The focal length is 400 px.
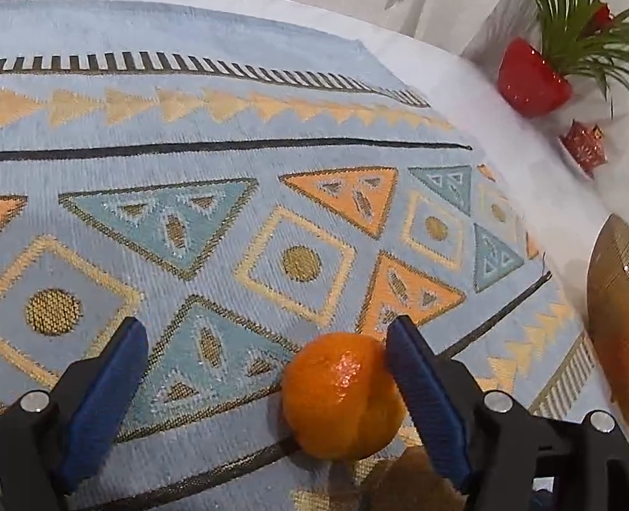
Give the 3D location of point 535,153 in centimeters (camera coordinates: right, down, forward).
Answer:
(35.0, -14.8, 53.8)

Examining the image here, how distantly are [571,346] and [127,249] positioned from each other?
0.998 ft

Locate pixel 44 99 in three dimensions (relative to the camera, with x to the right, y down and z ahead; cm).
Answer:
(-12.1, -6.9, 13.9)

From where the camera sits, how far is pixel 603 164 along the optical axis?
0.610 meters

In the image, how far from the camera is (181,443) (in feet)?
0.357

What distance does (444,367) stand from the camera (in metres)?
0.095

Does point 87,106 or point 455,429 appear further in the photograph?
point 87,106

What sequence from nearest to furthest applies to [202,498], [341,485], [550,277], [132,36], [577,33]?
[202,498] < [341,485] < [132,36] < [550,277] < [577,33]

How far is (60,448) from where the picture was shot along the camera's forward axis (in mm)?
59

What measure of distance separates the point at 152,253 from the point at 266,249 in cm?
4.8

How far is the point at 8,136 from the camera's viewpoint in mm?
121

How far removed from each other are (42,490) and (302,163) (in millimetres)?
182

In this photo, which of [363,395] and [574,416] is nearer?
[363,395]

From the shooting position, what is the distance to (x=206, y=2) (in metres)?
0.296

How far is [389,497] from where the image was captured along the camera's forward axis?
0.384 feet

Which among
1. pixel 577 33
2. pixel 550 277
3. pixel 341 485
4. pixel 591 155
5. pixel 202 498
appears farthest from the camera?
pixel 591 155

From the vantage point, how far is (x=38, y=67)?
14.8 cm

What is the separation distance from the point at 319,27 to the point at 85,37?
26.6cm

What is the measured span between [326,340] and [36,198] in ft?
0.377

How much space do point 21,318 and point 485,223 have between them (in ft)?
0.933

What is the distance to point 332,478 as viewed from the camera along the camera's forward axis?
0.127 m

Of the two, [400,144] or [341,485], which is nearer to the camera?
[341,485]

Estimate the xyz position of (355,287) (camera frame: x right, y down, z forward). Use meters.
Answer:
(0.019, 0.015, 0.179)
